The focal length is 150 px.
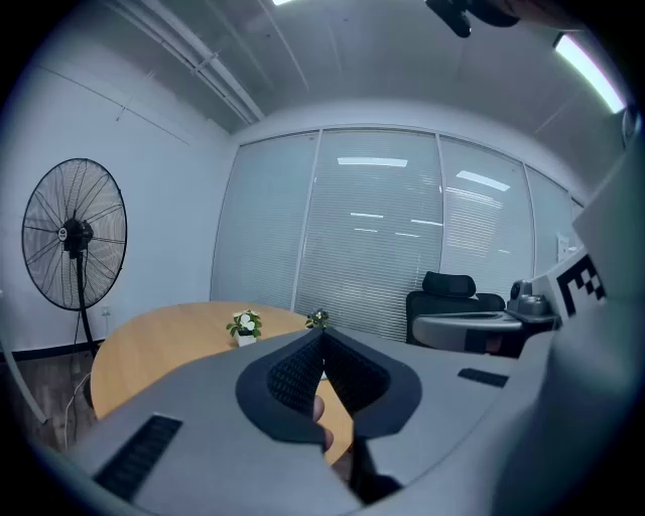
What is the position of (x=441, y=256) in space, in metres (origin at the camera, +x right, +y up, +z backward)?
(0.885, -0.016, -0.955)

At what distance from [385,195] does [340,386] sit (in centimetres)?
127.0

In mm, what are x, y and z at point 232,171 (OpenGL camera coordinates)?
(-1107, 1022, -1587)

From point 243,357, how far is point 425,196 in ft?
4.545

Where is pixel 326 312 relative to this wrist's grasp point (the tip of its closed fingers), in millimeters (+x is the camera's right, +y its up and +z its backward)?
(10, -212, -552)

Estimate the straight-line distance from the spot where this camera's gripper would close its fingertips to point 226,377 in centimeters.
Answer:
7.9

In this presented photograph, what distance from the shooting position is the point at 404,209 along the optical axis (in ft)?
3.491

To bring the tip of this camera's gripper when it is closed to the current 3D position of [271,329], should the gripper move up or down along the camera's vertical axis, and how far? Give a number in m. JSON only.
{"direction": "down", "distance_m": 0.313}

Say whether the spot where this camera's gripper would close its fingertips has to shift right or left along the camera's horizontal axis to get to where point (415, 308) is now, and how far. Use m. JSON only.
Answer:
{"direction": "right", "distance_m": 0.583}

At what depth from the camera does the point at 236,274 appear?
1.419m

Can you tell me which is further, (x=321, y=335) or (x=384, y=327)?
(x=384, y=327)

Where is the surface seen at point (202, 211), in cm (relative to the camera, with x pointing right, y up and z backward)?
(-131.6, 47.6, -138.6)

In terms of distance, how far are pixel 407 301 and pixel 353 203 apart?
836 mm

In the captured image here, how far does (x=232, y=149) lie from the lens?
5.303 feet

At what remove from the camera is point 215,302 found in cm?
82.0

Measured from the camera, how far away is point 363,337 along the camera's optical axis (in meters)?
0.089

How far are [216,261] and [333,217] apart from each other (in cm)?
137.7

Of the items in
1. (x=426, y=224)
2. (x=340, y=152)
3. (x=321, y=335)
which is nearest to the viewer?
(x=321, y=335)

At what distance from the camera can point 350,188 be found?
1.192 metres

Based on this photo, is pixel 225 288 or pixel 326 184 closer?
pixel 326 184

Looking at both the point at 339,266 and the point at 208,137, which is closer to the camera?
the point at 339,266

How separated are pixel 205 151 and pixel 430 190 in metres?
2.350

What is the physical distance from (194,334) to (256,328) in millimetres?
285

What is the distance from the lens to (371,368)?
0.062 metres

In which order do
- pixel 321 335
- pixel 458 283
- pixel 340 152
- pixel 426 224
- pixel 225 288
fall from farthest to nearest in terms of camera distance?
pixel 225 288 → pixel 340 152 → pixel 426 224 → pixel 458 283 → pixel 321 335

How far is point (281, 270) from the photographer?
1.287 meters

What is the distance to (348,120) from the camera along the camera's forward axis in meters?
1.242
